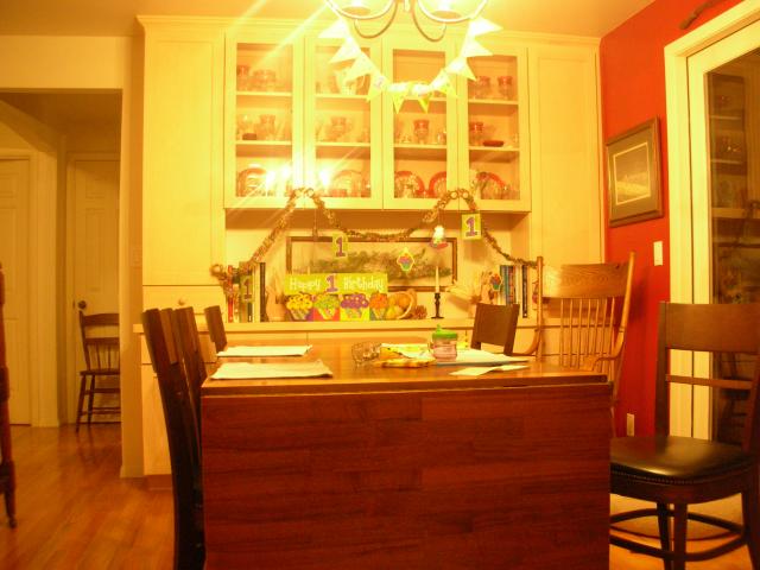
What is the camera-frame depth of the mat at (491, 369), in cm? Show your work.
Opposite edges: (451, 373), (526, 368)
Actual size across the view ≈ 20.2 cm
Size in the image = √((526 − 451)² + (373 − 368)²) = 75 px
Focal length ≈ 770 px
Depth = focal length × actual size / size in the image = 770 × 20.2 / 75 = 207.4 cm
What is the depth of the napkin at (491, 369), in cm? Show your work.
Opposite edges: (451, 373), (526, 368)
Actual size across the view ≈ 20.2 cm
Size in the image = √((526 − 451)² + (373 − 368)²) = 75 px
Depth = focal length × actual size / size in the image = 770 × 20.2 / 75 = 207.4 cm
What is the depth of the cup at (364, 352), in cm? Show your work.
Opposite edges: (351, 350), (380, 350)
Actual size across the view ≈ 8.7 cm
Size in the image = 380 − 351 = 29 px
Depth = focal length × actual size / size in the image = 770 × 8.7 / 29 = 231.0 cm
